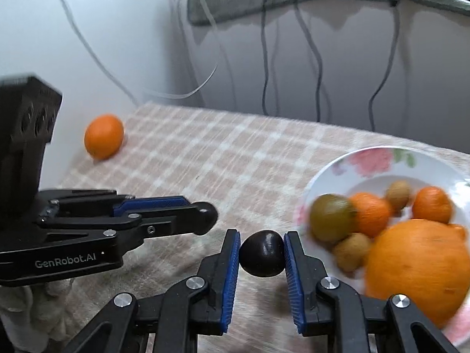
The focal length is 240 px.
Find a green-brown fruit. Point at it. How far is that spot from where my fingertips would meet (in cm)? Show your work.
Where the fingertips would meet: pixel (261, 243), depth ≈ 12.9 cm
Green-brown fruit: pixel (332, 218), depth ≈ 14.1 cm
Forward = object depth − fingertip depth = 14.1 − 12.9 = 1.2 cm
Right of the fingertips ≈ 4.5 cm
Down from the fingertips ≈ -1.2 cm
Distance = √(forward² + right² + down²) = √(1.2² + 4.5² + (-1.2)²) = 4.8 cm
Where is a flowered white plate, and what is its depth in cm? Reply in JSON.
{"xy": [354, 160], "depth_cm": 19.7}
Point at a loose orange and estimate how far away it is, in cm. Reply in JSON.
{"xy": [104, 136], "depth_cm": 29.9}
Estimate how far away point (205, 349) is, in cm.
13.0
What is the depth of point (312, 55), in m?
0.404
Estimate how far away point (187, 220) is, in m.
0.152
